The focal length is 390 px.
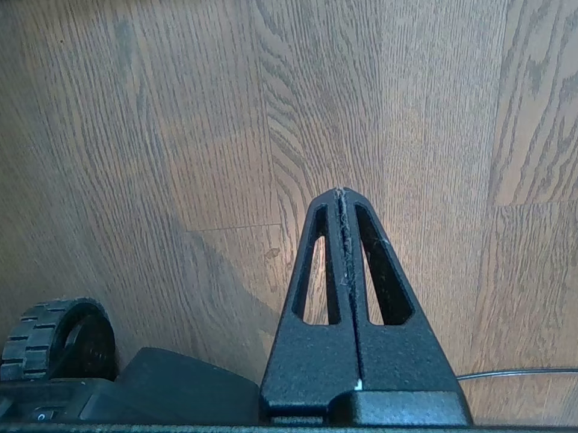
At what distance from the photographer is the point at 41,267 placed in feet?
1.714

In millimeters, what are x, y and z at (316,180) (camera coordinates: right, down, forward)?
(32, -42, 450)

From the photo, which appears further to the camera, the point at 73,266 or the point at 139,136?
the point at 73,266

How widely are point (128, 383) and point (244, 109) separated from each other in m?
0.339

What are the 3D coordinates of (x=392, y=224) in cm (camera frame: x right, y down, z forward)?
(12.6, 0.9, 46.4)

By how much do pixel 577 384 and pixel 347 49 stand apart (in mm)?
587

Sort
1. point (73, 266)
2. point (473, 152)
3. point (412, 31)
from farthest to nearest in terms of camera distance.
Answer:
point (73, 266) > point (473, 152) > point (412, 31)

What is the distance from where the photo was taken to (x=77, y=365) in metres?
0.464

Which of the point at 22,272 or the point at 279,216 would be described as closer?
the point at 279,216

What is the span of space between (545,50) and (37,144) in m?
0.561

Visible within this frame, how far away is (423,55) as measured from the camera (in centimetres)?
38.9

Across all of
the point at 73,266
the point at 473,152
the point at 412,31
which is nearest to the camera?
the point at 412,31

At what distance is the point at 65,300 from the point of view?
1.630 feet

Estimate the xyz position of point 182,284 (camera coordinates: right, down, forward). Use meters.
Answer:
(-0.140, 0.090, 0.520)

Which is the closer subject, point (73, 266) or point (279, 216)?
point (279, 216)

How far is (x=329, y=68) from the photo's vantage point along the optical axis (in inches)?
15.80

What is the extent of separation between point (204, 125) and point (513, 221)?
1.249 ft

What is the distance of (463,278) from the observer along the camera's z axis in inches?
19.15

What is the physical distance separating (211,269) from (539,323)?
451mm

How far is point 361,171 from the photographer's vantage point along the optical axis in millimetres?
442

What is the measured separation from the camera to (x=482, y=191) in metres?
0.441

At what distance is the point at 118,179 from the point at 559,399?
70.2cm

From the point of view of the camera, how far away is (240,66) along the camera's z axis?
40.7 cm
